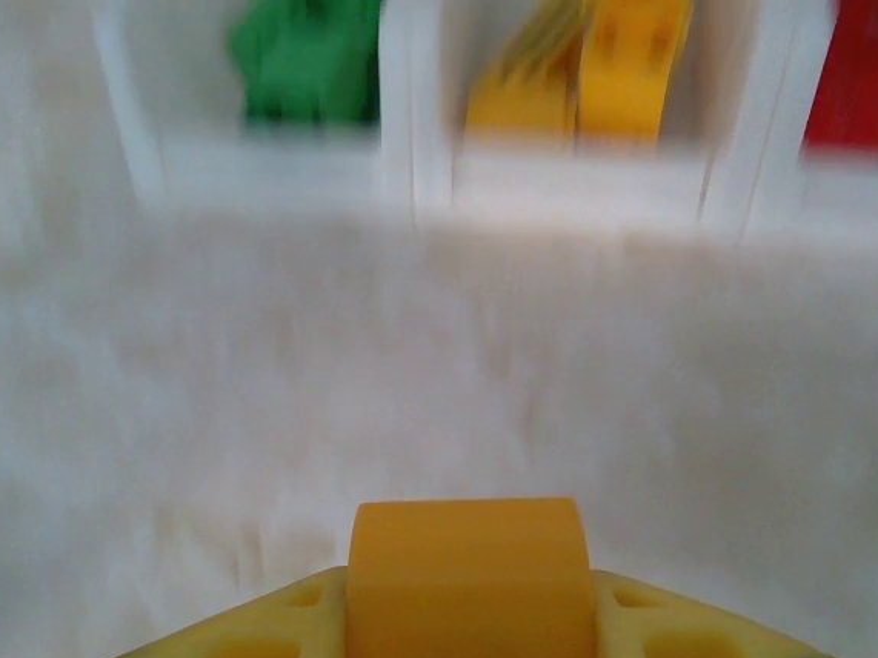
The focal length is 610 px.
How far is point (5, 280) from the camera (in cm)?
28.4
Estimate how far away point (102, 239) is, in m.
0.29
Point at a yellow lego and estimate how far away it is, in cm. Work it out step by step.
Position in the image: (635, 37)
Edge pixels: (580, 63), (670, 70)
Size in the image = sqrt((670 - 580)^2 + (70 - 63)^2) = 90 px
Real size: about 3.3 cm
Distance = focal length * real size / size in the image = 610 * 3.3 / 90 = 22.4 cm
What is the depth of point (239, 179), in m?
0.24
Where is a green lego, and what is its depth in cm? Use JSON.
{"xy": [305, 54], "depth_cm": 23.2}
